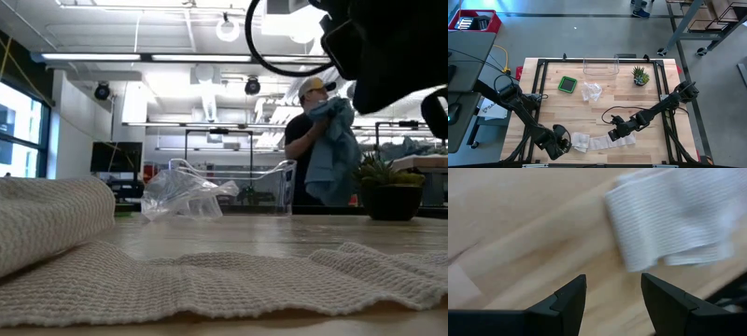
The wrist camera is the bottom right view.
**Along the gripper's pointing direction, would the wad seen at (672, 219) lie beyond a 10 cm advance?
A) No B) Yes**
A

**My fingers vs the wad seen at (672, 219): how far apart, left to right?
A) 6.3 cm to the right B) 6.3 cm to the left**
A

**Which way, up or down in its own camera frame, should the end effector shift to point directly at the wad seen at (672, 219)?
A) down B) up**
B

